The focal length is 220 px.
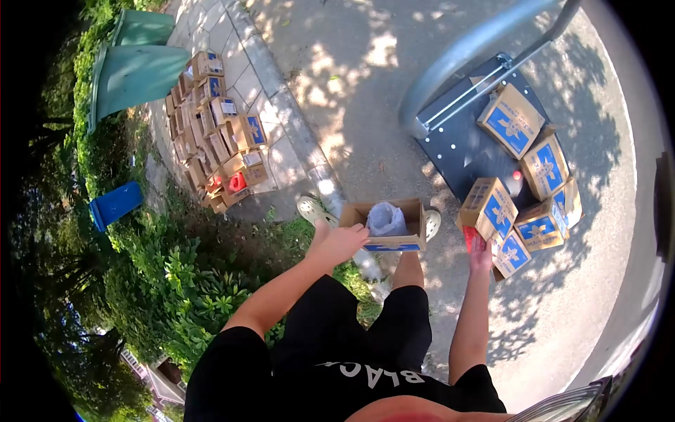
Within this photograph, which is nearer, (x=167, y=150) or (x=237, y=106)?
(x=237, y=106)

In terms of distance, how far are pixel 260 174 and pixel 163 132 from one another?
1.538 m

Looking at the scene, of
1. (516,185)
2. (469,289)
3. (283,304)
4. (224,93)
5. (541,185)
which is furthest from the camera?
(224,93)

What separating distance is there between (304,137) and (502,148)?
3.126 feet

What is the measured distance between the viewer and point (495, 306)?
1034mm

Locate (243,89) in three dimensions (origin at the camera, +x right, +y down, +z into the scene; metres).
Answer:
(-0.605, -0.742, 1.123)

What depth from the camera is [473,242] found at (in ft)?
1.996

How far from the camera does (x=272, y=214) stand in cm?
136.8

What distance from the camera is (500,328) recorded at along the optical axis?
106.9 centimetres

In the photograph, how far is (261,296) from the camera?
1.374ft

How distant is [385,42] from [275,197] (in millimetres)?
1092

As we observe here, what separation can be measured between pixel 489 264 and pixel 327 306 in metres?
0.506

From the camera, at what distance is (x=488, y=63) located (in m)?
0.547

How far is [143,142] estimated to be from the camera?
179.9 centimetres

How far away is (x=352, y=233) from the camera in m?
0.516

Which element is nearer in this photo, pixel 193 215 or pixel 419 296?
pixel 419 296

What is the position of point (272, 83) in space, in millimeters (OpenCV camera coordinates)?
(-380, -703, 1050)

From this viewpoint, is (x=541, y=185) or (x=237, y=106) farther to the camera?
(x=237, y=106)

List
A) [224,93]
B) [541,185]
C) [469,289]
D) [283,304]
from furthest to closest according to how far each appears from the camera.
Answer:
[224,93], [541,185], [469,289], [283,304]

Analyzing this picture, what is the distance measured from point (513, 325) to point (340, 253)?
1.563 meters

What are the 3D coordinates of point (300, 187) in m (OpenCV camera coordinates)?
(-0.226, -0.112, 1.231)

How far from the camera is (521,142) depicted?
1.722 ft

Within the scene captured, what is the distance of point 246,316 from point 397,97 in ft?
3.356
